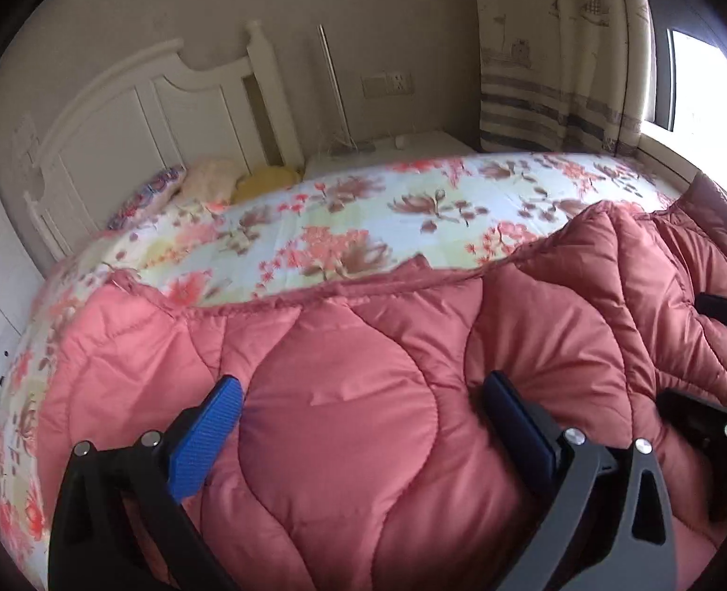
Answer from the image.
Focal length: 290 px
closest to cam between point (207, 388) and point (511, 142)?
point (207, 388)
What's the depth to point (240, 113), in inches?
about 31.3 in
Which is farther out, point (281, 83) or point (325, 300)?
point (281, 83)
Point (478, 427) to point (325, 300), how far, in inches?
about 3.8 in
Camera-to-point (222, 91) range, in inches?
about 28.4 in
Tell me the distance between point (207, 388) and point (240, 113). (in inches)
about 40.1 in
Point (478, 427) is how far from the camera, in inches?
about 3.7 in
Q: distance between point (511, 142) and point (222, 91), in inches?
about 37.3 in
